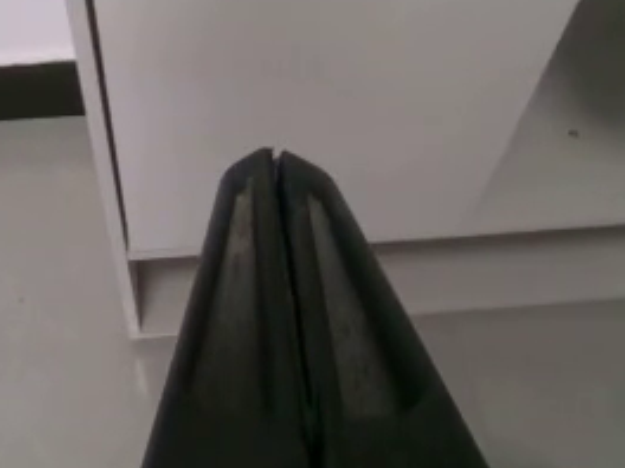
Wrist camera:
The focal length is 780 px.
Q: Estimate how far from the lens point column 145, row 313 is.
A: 54.8 centimetres.
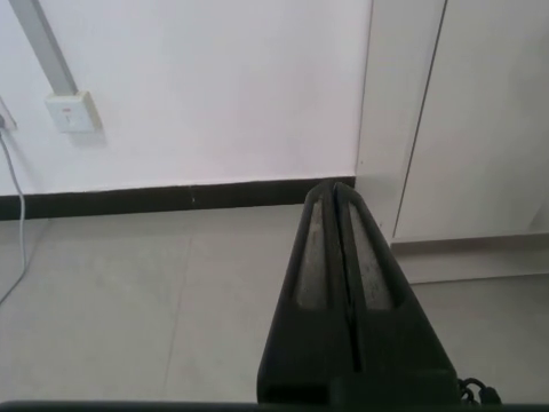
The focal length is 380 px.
Q: Estimate how far from the lens point column 54, row 167 is.
A: 69.1 centimetres.
